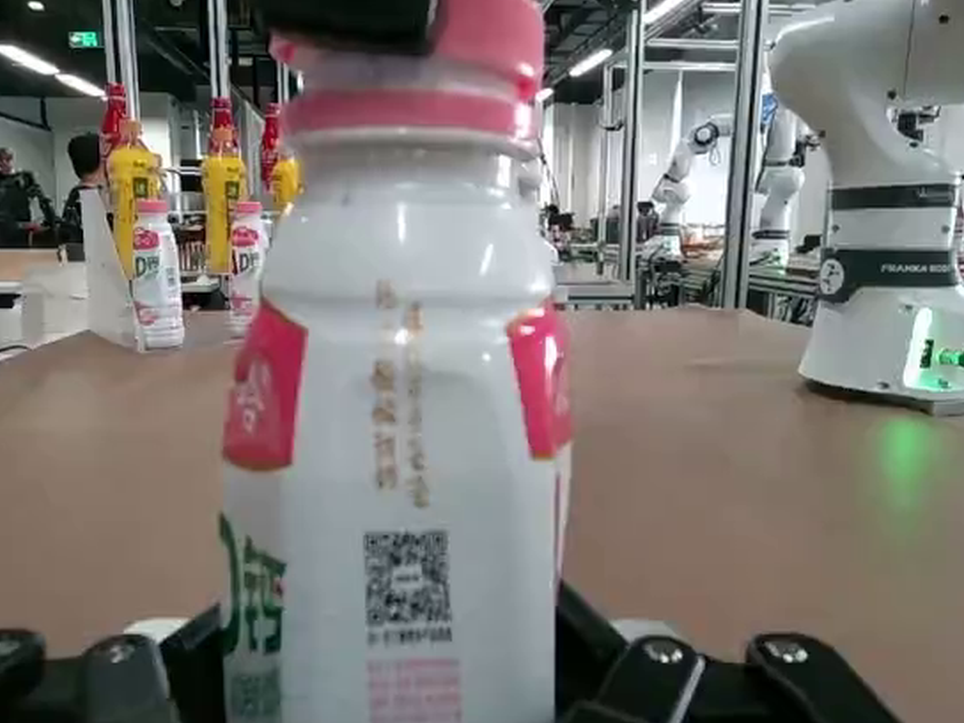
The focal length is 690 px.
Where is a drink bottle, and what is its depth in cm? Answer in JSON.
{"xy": [406, 497], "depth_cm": 9.5}
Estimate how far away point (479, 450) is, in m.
0.10
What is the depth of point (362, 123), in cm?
9.8
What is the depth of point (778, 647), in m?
0.10
